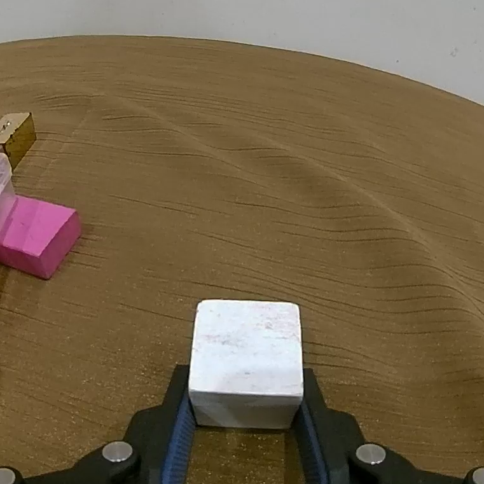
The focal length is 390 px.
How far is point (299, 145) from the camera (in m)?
0.238
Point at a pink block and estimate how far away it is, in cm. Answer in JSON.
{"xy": [39, 239], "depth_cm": 14.3}
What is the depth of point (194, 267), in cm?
16.4
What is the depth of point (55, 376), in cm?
12.3
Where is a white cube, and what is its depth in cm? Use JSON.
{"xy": [247, 363], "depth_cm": 10.2}
